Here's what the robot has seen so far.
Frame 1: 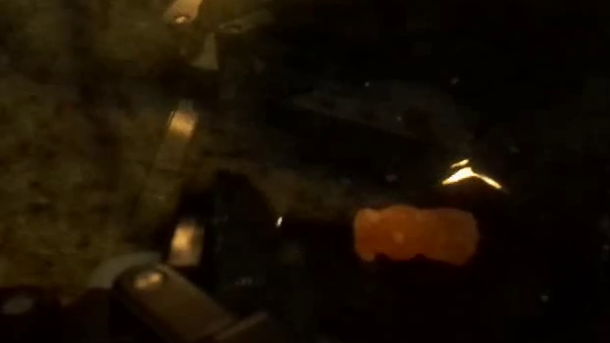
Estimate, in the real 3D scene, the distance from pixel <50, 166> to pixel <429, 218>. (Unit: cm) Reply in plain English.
Close to 9.4 cm.

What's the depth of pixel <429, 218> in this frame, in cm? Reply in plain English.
Pixel <429, 218> sits about 18.0 cm away.

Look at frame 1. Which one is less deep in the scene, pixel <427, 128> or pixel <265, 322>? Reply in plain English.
Pixel <265, 322>, I think.

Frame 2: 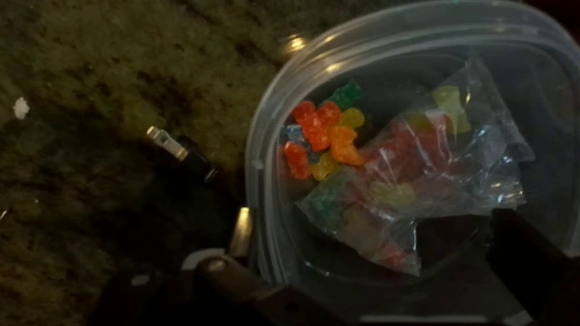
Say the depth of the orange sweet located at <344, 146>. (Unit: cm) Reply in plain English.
23.6 cm, roughly.

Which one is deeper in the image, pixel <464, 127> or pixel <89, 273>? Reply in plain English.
Pixel <89, 273> is the more distant one.

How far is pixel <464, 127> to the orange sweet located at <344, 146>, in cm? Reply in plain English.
Straight line: 6.2 cm.

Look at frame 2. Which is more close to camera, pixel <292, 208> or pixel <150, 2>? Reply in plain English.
Pretty sure it's pixel <150, 2>.

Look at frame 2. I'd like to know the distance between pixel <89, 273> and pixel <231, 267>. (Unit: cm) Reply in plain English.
I'd say 18.8 cm.

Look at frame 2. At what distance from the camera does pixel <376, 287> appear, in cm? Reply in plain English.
I'd say 25.8 cm.

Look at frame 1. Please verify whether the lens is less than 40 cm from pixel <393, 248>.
Yes.

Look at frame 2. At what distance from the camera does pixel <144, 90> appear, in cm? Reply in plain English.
Roughly 23.2 cm from the viewpoint.

